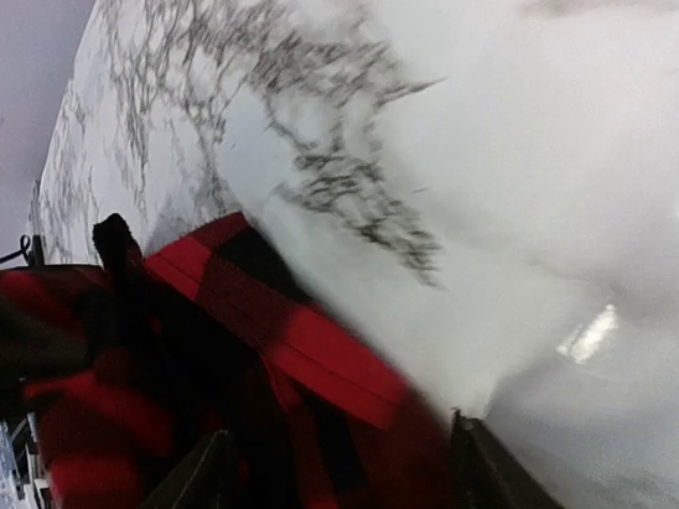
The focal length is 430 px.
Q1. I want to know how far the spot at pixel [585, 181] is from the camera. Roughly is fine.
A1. That's 89 mm.

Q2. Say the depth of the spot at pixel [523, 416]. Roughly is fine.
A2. Looks like 98 mm.

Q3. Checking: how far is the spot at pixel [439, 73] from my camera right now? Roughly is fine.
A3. The spot at pixel [439, 73] sits about 115 mm away.

